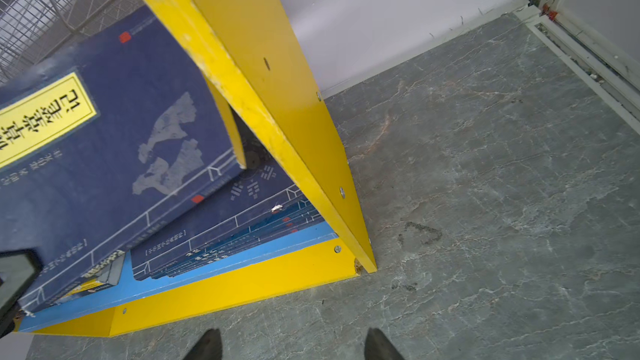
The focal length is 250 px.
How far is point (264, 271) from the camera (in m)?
0.381
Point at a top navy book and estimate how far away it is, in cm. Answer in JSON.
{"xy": [69, 161], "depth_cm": 17.1}
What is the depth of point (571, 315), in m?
0.232
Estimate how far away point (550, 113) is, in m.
0.311
